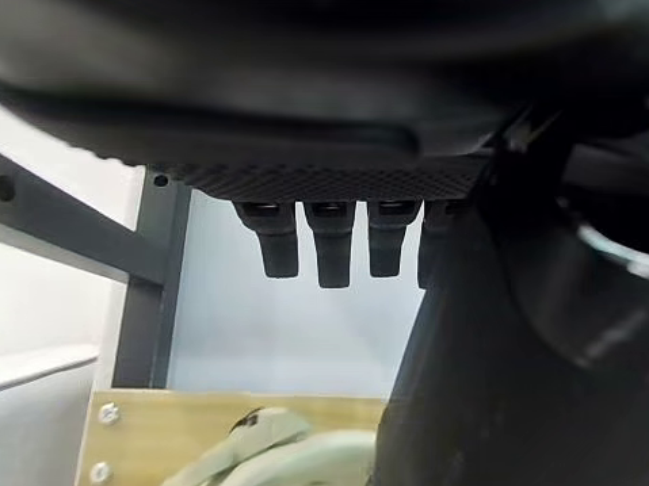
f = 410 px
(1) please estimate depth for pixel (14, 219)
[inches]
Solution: approximately 8 inches
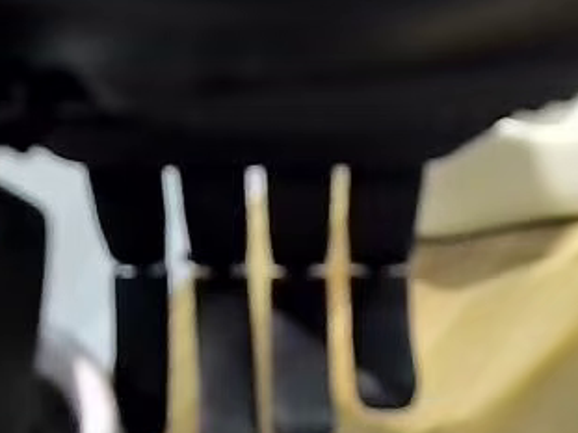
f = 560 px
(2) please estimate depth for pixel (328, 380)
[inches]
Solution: approximately 4 inches
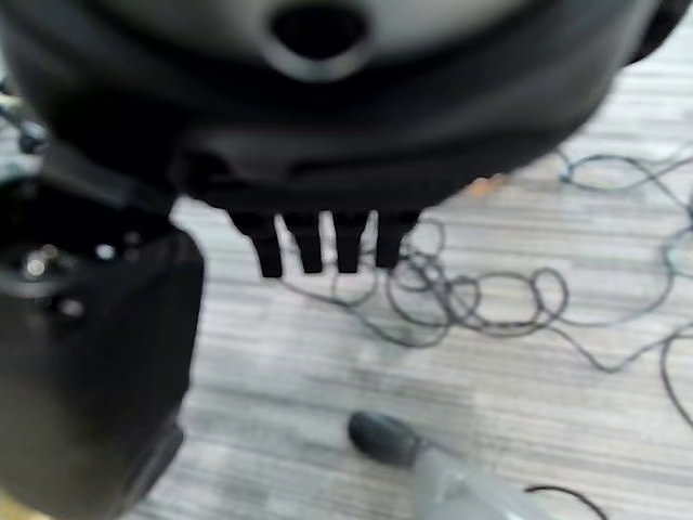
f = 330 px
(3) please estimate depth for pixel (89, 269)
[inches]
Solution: approximately 3 inches
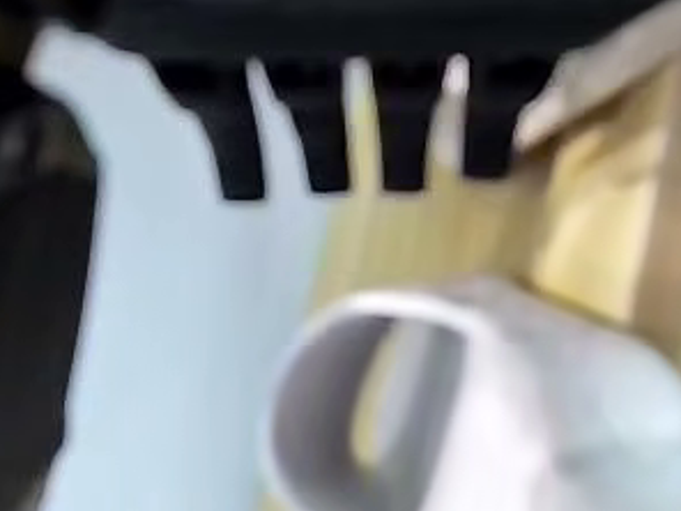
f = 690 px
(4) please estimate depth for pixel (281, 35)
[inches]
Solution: approximately 3 inches
